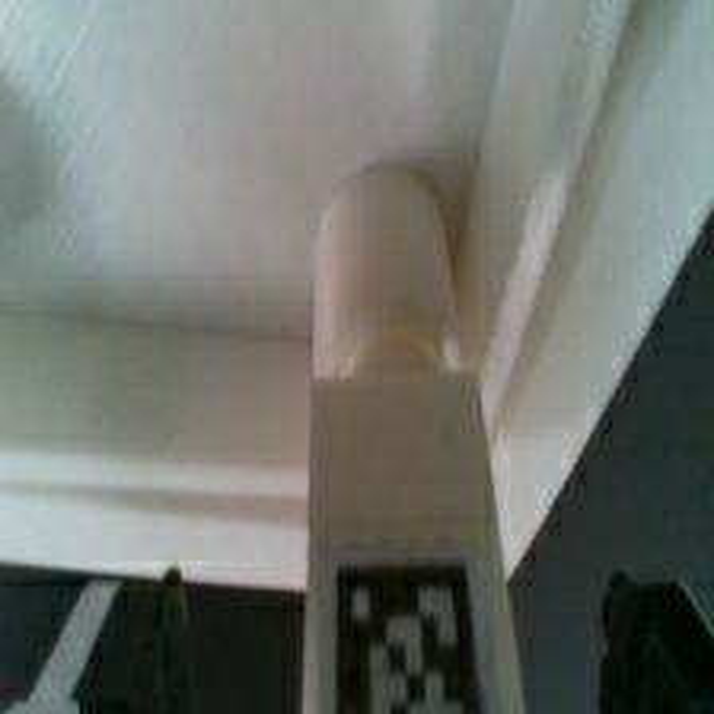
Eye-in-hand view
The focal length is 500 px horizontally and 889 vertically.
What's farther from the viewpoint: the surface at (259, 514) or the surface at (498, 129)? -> surface at (259, 514)
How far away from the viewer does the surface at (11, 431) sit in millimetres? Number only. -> 122
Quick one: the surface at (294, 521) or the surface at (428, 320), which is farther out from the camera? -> surface at (294, 521)
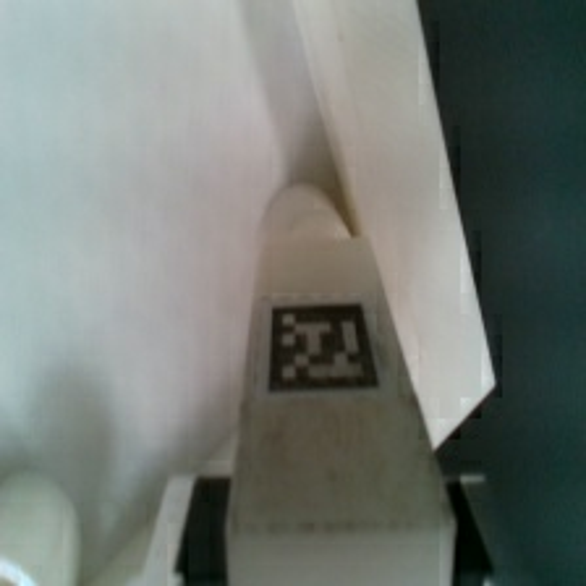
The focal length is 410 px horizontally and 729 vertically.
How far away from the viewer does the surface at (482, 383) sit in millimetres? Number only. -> 136
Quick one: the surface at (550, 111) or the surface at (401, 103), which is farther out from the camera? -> surface at (550, 111)
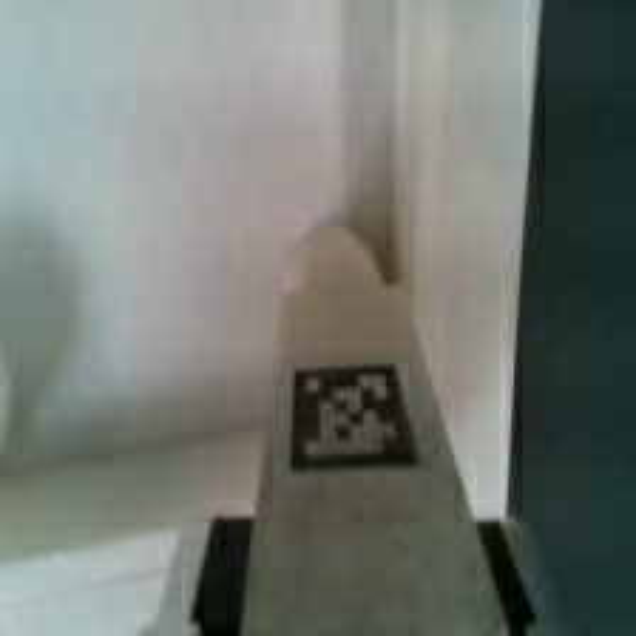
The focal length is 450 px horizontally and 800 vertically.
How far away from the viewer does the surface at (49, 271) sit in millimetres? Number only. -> 133
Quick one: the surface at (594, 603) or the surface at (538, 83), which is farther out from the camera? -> surface at (594, 603)
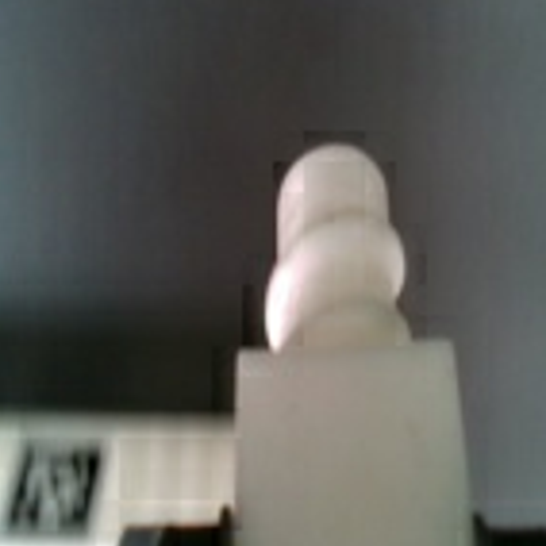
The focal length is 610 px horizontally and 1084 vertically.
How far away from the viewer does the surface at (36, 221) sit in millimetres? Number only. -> 164
